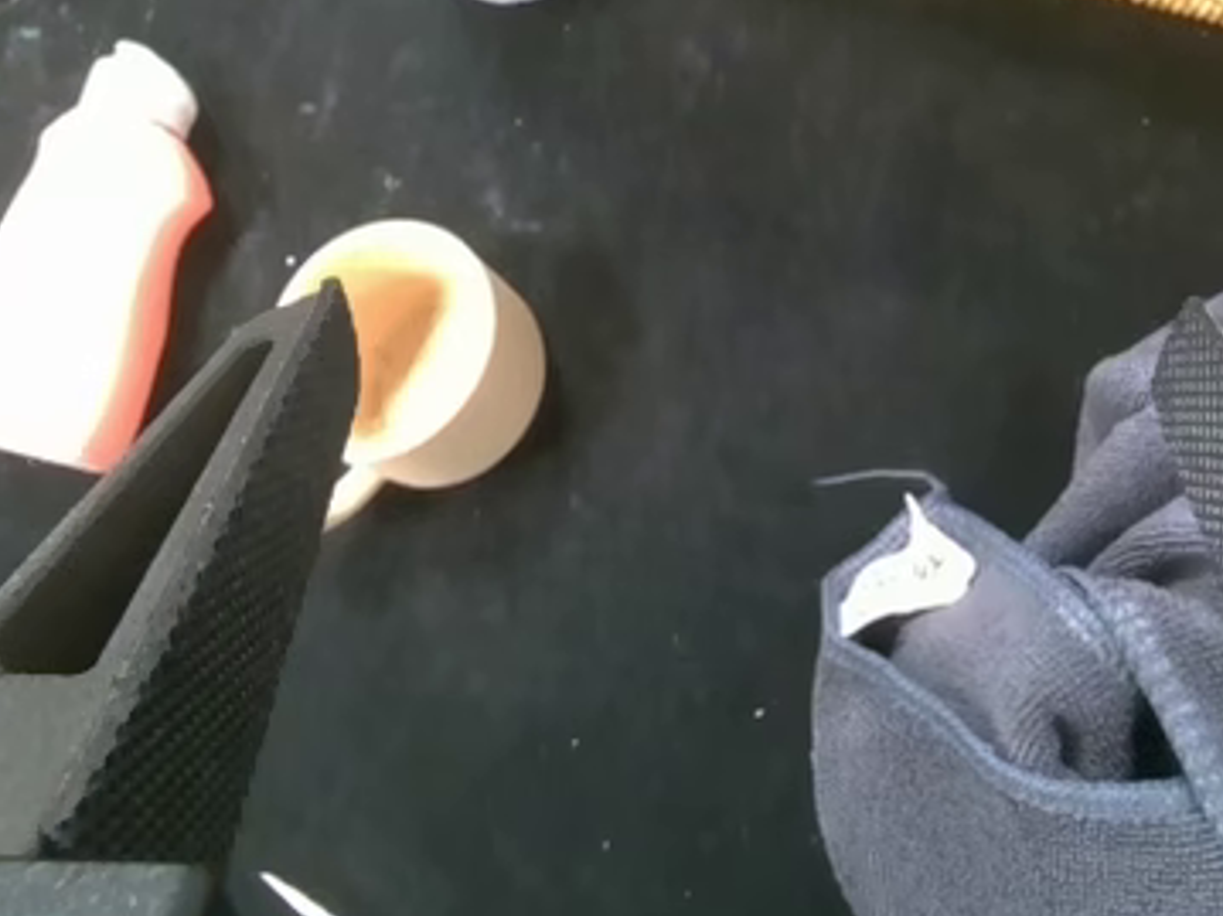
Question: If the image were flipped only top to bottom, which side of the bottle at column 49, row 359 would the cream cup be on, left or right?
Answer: right

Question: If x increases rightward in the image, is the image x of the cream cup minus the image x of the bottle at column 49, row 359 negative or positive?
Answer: positive

